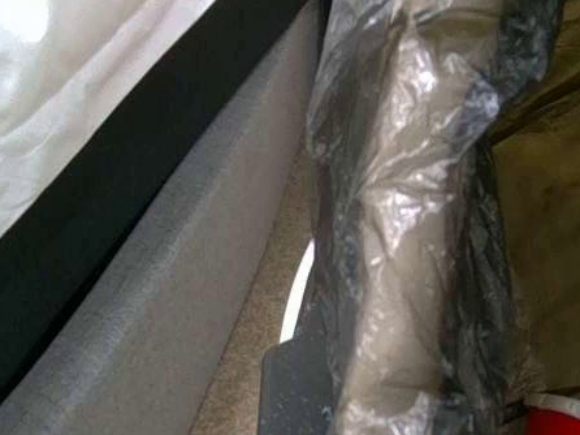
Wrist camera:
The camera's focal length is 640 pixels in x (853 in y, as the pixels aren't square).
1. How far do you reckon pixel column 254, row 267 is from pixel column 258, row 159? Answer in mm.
Somewhere around 105 millimetres.
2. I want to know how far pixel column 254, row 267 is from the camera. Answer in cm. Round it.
Its depth is about 82 centimetres.
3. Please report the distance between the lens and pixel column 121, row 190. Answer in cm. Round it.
It's roughly 56 centimetres from the lens.
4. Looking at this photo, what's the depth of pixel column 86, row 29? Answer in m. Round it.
Depth: 0.41 metres.
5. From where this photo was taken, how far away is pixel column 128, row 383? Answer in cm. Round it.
It's 54 centimetres away.
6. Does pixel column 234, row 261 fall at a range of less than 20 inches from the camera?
No.
